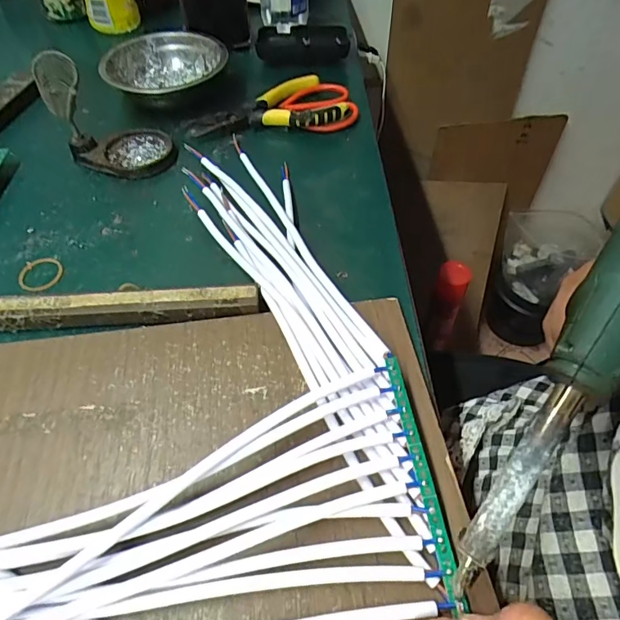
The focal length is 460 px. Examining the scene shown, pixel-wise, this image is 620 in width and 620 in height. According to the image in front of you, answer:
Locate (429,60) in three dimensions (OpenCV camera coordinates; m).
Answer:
(0.199, -0.416, 0.767)

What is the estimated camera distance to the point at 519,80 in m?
0.936

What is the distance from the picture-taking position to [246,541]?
217 millimetres

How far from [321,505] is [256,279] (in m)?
0.160

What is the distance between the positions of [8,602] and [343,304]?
228 mm

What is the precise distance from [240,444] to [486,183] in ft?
2.754

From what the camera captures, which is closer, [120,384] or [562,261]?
[120,384]

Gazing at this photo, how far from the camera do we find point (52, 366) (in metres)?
0.290

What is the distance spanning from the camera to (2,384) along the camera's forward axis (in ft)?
0.923

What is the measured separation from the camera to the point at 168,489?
0.230 m

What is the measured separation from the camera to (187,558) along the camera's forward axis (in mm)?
213

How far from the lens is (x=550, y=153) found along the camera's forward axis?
871mm

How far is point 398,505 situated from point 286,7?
1.840 ft

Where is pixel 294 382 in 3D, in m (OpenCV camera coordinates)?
(-0.009, 0.045, 0.283)

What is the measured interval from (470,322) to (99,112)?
2.932 feet

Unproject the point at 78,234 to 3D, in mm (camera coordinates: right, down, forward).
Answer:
(-187, -61, 372)

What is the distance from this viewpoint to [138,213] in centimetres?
38.7

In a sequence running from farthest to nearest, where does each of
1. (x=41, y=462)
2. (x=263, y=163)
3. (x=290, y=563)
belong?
(x=263, y=163), (x=41, y=462), (x=290, y=563)

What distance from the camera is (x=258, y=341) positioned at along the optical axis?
0.301 metres

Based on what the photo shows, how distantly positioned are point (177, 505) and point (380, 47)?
2.439ft

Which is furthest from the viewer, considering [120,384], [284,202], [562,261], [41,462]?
[562,261]

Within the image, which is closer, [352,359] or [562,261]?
[352,359]

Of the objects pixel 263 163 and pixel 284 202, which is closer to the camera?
pixel 284 202
